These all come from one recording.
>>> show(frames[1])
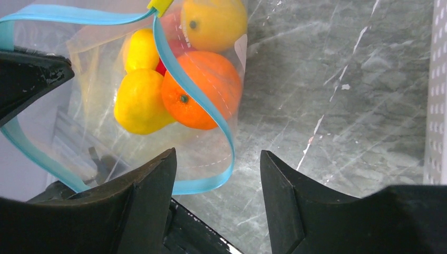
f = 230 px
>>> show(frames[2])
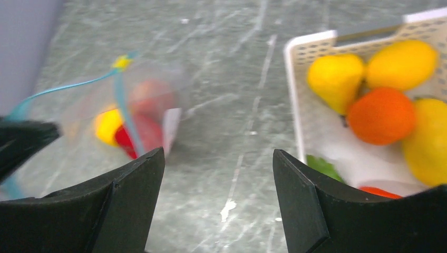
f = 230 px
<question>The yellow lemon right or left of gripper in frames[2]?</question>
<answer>Right</answer>
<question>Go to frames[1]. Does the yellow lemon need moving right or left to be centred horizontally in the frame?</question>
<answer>Right</answer>
